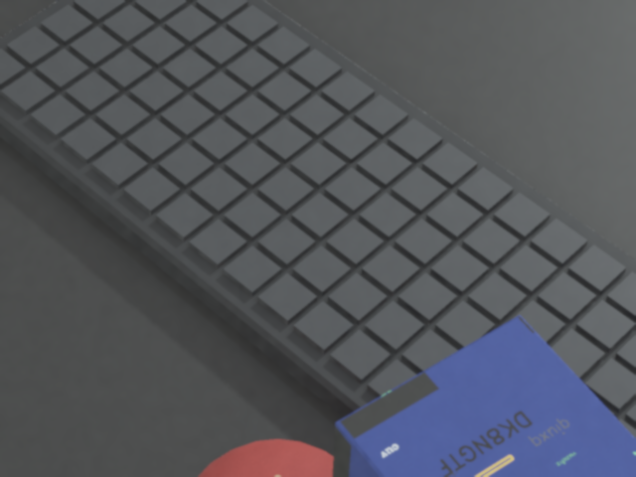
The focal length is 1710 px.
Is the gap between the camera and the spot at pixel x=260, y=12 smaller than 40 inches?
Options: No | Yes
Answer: Yes
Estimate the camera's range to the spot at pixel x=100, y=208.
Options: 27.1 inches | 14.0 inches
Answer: 27.1 inches
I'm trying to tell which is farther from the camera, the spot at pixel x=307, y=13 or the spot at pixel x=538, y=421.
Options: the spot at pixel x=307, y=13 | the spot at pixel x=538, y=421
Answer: the spot at pixel x=307, y=13
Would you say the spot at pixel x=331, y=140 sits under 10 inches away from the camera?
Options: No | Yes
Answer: No
